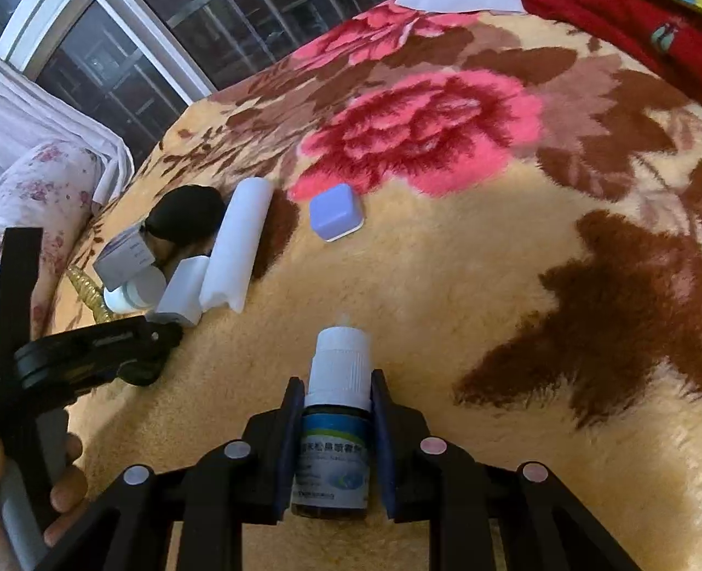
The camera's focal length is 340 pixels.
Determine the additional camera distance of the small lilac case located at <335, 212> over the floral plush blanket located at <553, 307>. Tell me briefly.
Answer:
9.4 cm.
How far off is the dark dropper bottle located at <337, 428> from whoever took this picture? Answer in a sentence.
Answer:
The camera is 9.5 cm from the dark dropper bottle located at <337, 428>.
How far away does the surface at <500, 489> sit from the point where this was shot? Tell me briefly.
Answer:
Close to 6.5 cm.
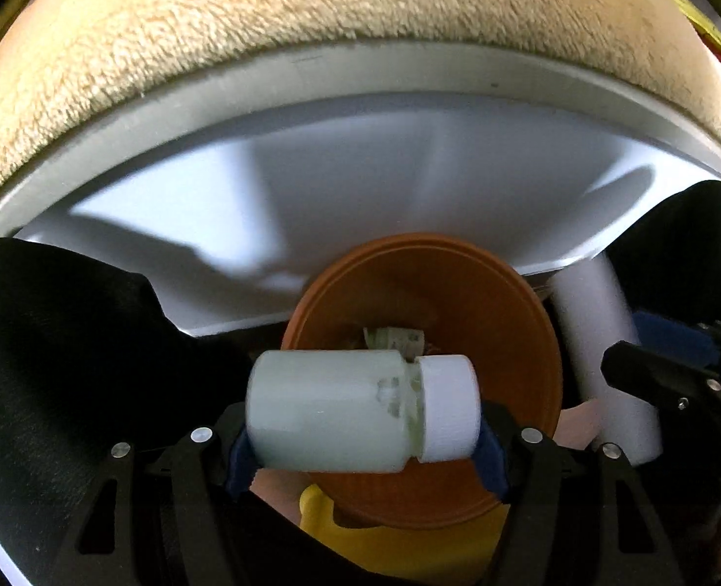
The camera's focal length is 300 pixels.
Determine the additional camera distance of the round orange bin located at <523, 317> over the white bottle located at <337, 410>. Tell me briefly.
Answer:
16.8 cm.
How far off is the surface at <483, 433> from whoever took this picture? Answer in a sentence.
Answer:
The camera is 7.8 cm from the surface at <483, 433>.
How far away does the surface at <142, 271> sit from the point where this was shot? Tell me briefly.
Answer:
Close to 19.1 cm.
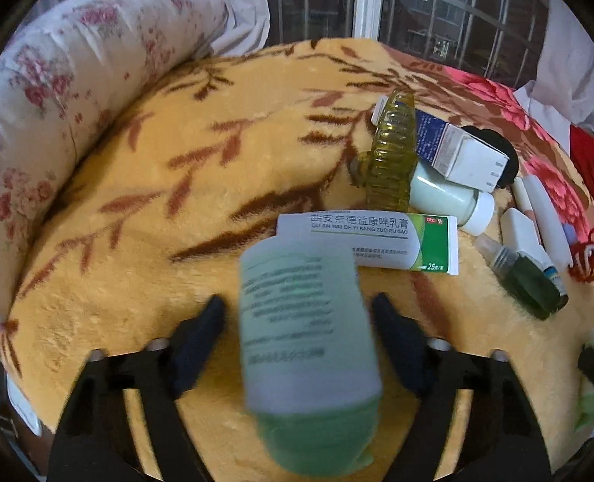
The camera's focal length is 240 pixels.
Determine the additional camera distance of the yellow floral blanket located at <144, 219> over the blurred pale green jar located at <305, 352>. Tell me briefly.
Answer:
8.5 cm.
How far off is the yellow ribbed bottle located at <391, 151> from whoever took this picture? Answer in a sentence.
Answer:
The camera is 13.1 cm from the yellow ribbed bottle located at <391, 151>.
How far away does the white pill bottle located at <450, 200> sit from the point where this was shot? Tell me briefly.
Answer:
Close to 13.0 cm.
